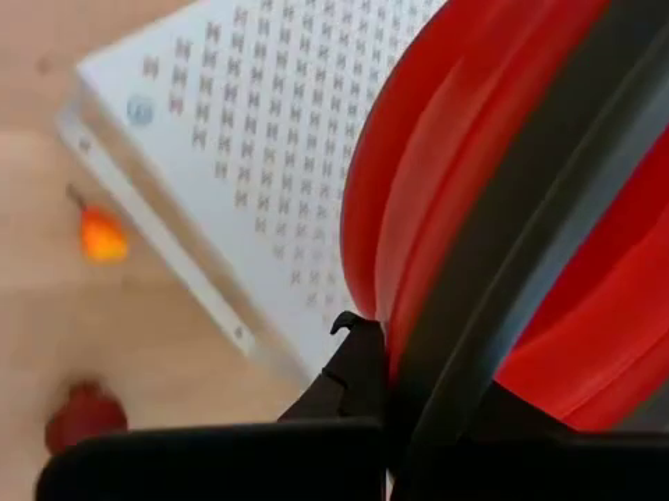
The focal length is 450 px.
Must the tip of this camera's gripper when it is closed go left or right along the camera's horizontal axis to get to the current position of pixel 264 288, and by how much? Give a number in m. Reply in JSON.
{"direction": "left", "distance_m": 0.047}

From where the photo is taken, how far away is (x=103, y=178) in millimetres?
296

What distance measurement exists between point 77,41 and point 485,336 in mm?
321

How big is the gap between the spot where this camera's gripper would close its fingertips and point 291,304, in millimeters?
125

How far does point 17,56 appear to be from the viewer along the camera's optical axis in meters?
0.267

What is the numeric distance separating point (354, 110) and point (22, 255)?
21.7 centimetres

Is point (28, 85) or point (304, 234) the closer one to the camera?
point (304, 234)

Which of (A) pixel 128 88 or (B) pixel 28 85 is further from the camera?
(B) pixel 28 85

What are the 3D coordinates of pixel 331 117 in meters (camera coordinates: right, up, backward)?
(-0.002, 0.068, -0.233)

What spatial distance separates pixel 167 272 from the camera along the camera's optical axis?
12.90 inches

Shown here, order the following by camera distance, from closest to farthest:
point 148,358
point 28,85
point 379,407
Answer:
point 379,407 < point 28,85 < point 148,358

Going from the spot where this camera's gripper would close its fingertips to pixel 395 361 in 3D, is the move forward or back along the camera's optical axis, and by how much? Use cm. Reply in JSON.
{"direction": "back", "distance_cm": 3.3}

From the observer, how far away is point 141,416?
1.066ft

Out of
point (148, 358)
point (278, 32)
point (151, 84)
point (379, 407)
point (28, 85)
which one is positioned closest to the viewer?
point (379, 407)

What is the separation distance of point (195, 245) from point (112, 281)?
62 millimetres

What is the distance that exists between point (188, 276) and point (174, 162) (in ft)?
0.526

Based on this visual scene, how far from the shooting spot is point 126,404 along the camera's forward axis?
31.9 centimetres

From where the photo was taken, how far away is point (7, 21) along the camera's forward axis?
0.864ft

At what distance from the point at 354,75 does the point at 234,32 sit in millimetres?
68

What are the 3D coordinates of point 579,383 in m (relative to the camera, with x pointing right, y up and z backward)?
(0.086, -0.047, -0.155)

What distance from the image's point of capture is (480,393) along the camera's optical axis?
0.064 meters

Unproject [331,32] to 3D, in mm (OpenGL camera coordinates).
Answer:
(-2, 110, -229)

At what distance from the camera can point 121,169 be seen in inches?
11.97

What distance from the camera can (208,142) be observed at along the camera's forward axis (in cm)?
19.7

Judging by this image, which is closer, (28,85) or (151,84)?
(151,84)

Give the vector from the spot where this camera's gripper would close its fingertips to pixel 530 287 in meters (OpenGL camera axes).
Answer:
(0.012, 0.015, 0.052)

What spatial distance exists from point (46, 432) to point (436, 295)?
294mm
